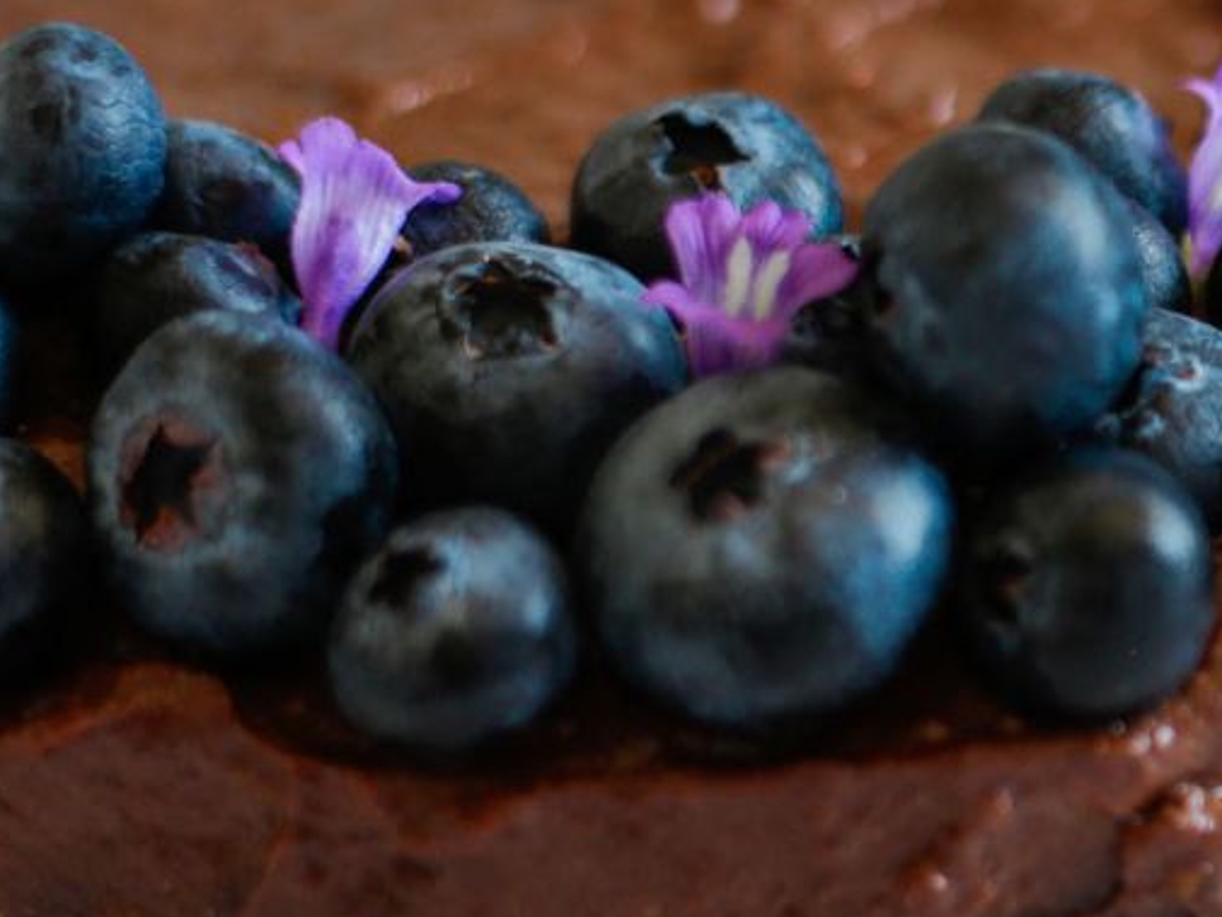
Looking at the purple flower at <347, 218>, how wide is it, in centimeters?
0.8 centimeters
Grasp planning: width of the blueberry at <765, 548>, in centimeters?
1.8 centimeters
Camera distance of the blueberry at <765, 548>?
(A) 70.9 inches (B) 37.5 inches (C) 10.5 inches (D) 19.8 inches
C
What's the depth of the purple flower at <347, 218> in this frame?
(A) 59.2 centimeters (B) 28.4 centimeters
B
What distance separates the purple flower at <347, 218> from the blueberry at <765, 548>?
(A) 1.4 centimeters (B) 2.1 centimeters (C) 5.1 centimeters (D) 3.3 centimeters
D
